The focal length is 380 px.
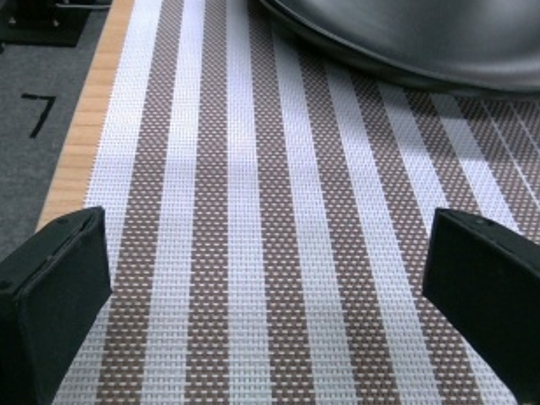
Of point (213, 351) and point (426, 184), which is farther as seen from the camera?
point (426, 184)

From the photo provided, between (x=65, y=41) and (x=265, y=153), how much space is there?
127.0 cm

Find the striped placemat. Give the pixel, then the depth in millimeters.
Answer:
[274,213], 130 millimeters

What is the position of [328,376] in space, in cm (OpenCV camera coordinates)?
(1.6, 4.6, 10.3)

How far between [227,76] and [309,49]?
0.045 metres

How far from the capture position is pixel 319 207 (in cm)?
13.4

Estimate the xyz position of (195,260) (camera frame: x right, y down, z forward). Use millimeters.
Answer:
(-23, 18, 116)

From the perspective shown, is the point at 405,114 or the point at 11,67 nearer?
the point at 405,114

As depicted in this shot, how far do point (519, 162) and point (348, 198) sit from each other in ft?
0.247

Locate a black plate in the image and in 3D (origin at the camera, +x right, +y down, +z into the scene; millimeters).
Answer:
(442,34), at (88, -86, 204)

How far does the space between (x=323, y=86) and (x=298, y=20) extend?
3.0 cm

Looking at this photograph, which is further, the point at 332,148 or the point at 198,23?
the point at 198,23

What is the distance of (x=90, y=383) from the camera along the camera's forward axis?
0.093m

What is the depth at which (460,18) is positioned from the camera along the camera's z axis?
217 millimetres

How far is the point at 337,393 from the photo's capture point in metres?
0.101

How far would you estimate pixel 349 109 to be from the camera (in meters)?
0.165

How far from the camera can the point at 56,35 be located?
44.74 inches

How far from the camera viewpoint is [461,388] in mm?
106

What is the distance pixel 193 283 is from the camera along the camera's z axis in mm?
112
